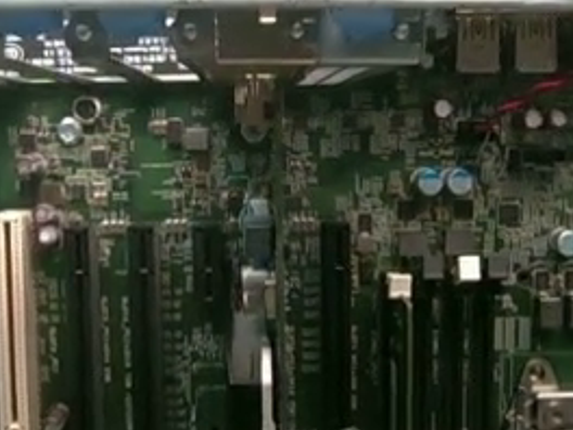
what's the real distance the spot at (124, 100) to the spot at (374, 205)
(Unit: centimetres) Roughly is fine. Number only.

9

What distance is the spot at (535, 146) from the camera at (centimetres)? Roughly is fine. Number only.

28

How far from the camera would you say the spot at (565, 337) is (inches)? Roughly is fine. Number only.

11

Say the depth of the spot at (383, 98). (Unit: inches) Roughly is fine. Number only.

11

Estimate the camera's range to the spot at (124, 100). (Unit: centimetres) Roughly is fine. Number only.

27

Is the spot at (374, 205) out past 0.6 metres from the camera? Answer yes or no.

no

